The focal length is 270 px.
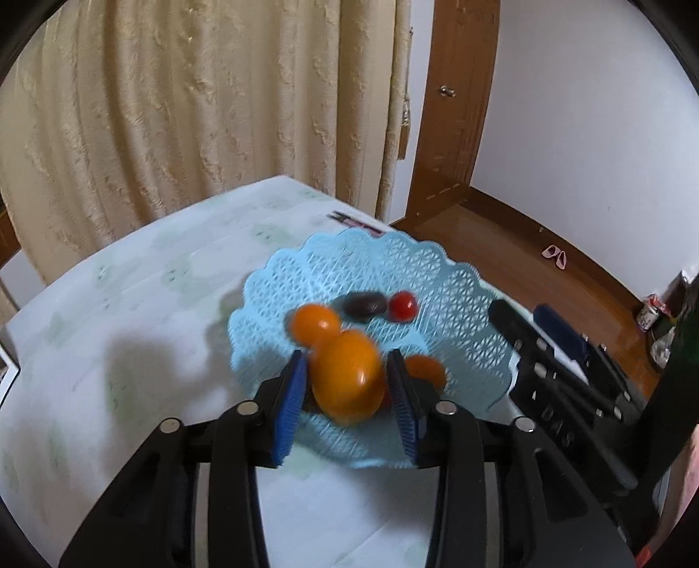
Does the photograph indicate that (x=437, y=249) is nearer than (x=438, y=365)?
No

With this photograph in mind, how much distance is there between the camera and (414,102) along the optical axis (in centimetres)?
103.7

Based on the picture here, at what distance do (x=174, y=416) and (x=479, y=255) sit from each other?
1.85 metres

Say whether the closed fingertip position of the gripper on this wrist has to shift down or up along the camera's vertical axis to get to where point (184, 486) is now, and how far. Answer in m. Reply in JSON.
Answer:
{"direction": "down", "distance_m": 0.018}

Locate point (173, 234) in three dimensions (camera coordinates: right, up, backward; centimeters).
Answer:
(-26.6, 8.3, -34.4)

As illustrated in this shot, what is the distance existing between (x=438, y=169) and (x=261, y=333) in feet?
5.72

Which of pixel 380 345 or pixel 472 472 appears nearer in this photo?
pixel 472 472

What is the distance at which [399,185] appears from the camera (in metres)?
1.36

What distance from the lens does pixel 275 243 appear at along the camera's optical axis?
33.9 cm

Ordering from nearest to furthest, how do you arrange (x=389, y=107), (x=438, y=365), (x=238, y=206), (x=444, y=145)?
(x=438, y=365)
(x=238, y=206)
(x=389, y=107)
(x=444, y=145)

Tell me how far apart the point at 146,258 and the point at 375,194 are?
2.674ft

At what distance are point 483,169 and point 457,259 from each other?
1.02 m

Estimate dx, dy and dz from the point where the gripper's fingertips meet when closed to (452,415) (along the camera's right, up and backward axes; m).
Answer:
(0.032, -0.004, 0.060)

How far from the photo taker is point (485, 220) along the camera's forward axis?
204.8cm

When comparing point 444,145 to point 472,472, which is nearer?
point 472,472

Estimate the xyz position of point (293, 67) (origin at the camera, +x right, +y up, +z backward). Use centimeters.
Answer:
(-13.7, 56.1, -50.2)

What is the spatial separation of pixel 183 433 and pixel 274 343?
149mm

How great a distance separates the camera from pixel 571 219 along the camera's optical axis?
1542 millimetres

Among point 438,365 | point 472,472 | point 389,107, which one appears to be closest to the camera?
point 472,472

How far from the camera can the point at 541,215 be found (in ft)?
5.69

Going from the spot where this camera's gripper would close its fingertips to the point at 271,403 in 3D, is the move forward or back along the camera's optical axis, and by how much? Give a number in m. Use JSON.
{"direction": "back", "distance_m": 0.050}

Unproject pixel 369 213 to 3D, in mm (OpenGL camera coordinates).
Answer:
(85, 285, -996)

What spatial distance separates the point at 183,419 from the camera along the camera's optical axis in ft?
0.56

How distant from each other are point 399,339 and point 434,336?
0.03 m

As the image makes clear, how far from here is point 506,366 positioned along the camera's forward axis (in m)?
0.16

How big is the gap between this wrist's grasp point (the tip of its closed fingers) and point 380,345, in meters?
0.11

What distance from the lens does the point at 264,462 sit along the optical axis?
6.3 centimetres
